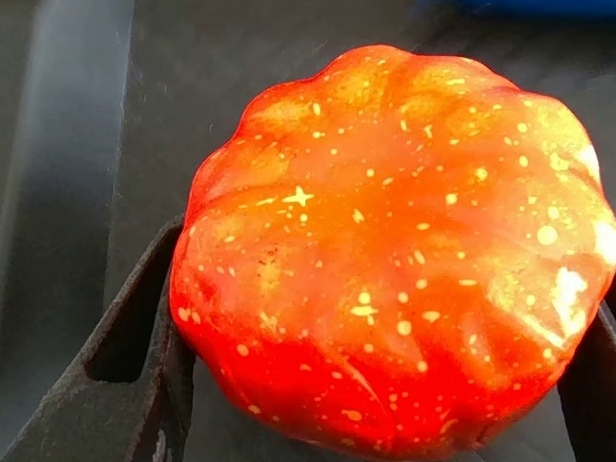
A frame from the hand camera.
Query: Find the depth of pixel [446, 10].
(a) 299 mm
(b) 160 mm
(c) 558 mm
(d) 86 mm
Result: b
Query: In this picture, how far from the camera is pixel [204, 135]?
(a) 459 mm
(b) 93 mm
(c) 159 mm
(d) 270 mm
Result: c
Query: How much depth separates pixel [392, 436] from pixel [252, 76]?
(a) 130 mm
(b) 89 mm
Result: b
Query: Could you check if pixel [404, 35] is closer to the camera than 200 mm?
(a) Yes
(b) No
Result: a
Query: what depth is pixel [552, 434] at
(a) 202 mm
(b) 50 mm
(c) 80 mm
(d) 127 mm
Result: d
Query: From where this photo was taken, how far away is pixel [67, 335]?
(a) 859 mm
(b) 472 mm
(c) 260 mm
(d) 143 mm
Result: d
